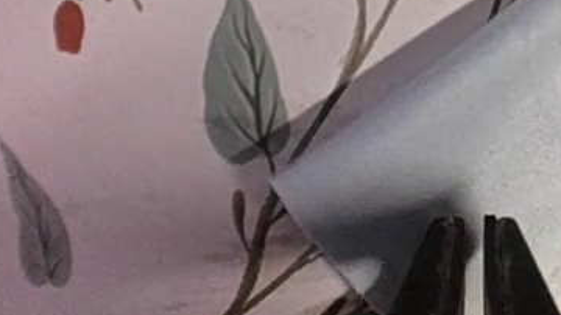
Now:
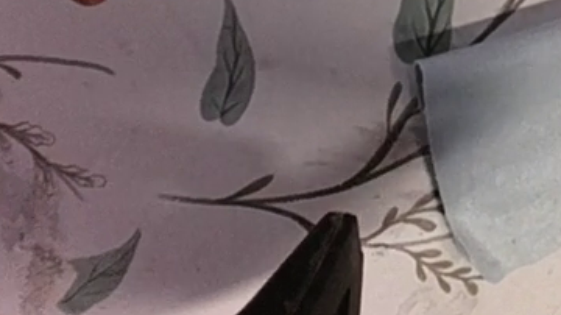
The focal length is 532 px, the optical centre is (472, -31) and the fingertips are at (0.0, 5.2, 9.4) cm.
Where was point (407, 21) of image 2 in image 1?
[220, 110]
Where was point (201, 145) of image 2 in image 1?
out of view
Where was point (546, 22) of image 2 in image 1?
[426, 69]
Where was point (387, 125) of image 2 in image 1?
[243, 243]
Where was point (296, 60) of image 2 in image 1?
[101, 194]
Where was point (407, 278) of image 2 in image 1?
out of view
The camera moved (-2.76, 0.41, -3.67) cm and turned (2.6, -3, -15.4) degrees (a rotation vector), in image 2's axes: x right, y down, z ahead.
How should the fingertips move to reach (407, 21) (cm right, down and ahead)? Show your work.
Same point in image 1: (220, 110)
Lens distortion: too large to triangulate
Depth ≈ 11.6 cm
Right of the camera = (x - centre x) × depth / focal length = (407 - 472) × 11.6 / 532 = -1.4 cm
Down from the camera = (y - centre y) × depth / focal length = (21 - (-31)) × 11.6 / 532 = 1.1 cm
Offset = (right, down, depth) - fingertips = (-1.4, 1.1, 11.6) - (0.0, 5.2, 9.4) = (-1.4, -4.1, 2.2) cm
Is that point where the fingertips would close? no
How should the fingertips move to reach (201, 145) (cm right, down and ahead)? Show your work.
Same point in image 1: out of view, so can't triangulate
Depth ≈ 9.5 cm
Right of the camera ≈ -5.5 cm
Down from the camera ≈ 3.6 cm
Offset = (right, down, depth) - fingertips = (-5.5, 3.6, 9.5) - (0.0, 5.2, 9.4) = (-5.5, -1.6, 0.1) cm
Is that point where the fingertips would close? no
